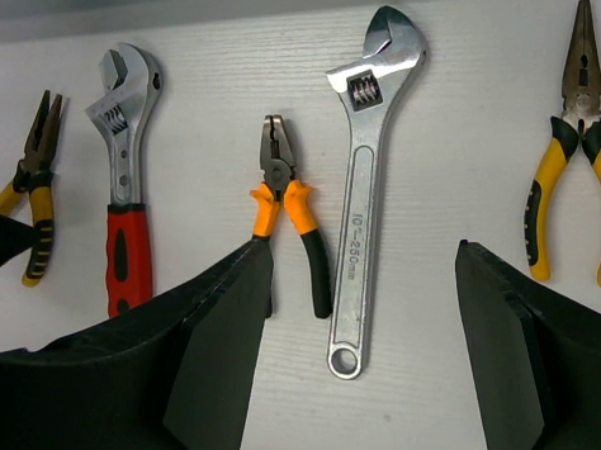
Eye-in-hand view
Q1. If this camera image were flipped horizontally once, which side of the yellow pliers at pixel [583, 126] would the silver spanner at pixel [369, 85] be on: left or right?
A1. right

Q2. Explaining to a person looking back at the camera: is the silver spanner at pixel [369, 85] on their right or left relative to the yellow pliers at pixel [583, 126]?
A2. right

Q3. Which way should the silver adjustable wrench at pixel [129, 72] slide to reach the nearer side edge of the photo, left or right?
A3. left

